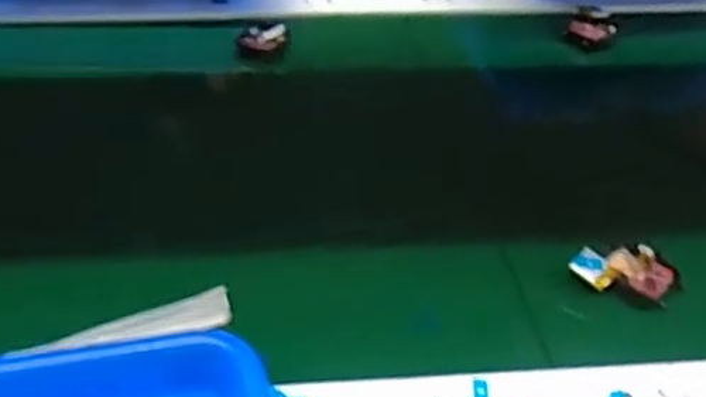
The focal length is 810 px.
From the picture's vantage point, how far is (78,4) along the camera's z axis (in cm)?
70.0

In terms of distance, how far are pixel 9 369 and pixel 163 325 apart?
0.079 m

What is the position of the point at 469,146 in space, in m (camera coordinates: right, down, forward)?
(0.203, -0.093, 1.445)

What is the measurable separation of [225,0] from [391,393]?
16.71 inches

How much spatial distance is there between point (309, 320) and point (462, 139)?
2.993 feet

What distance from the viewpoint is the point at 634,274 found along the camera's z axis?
491mm

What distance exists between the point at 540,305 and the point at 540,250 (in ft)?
0.106

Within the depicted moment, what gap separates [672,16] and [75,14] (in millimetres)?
551

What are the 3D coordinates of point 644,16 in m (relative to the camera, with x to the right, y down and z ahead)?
(0.268, -0.169, 0.760)

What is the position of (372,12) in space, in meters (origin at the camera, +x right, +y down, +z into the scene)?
(0.017, -0.173, 0.747)

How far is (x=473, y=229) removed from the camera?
1.562 m

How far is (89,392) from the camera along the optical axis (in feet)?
1.307

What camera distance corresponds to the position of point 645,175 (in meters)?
1.411

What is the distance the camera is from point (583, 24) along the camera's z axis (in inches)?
27.71

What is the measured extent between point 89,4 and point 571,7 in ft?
1.413

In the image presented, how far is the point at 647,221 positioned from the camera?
4.703ft

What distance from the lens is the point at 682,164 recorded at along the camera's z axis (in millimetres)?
1379

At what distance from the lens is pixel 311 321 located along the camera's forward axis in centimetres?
56.9
